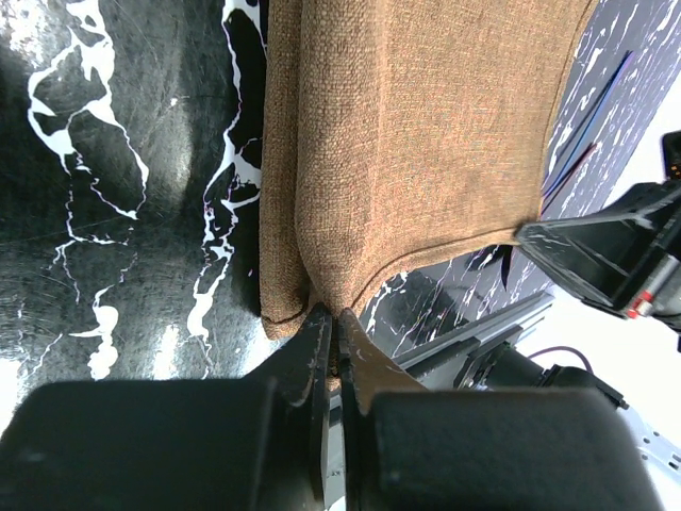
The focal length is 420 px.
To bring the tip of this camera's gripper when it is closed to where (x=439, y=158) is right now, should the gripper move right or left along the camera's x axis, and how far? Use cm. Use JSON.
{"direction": "right", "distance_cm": 5.1}

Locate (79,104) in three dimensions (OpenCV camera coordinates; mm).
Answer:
(-60, -35, 94)

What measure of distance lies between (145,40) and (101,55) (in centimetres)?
1.1

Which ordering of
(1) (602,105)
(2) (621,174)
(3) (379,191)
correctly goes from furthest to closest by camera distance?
(2) (621,174), (1) (602,105), (3) (379,191)

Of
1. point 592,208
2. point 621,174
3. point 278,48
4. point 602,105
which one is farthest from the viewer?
point 621,174

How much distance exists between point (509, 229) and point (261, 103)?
22.3 cm

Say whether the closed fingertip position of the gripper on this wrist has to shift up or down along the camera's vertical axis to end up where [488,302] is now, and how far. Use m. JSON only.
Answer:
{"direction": "down", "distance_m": 0.028}

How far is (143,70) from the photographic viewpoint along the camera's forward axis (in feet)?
0.329

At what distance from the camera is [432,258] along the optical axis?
9.62 inches

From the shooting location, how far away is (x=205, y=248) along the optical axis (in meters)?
0.140

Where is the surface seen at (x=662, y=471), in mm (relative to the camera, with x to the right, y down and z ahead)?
(334, 221, 429)

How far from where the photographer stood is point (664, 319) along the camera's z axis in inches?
11.97

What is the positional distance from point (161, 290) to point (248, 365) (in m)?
0.068

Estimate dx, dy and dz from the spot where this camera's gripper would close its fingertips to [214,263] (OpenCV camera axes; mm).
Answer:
(-43, -18, -4)

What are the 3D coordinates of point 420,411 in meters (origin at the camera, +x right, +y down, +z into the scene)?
(0.006, 0.012, 0.032)

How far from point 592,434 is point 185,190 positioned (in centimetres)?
11.9

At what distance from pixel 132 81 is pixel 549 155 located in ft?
1.146

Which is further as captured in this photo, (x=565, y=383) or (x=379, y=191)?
(x=565, y=383)

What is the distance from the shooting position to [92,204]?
0.350 feet

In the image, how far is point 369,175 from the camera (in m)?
0.143

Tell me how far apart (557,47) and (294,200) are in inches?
8.17

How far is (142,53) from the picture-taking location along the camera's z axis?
98mm

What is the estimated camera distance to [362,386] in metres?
0.075

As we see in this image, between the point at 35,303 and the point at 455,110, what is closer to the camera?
the point at 35,303

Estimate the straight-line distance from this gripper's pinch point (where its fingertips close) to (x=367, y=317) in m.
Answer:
0.106

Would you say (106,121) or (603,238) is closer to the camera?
(106,121)

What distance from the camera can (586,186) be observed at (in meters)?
0.526
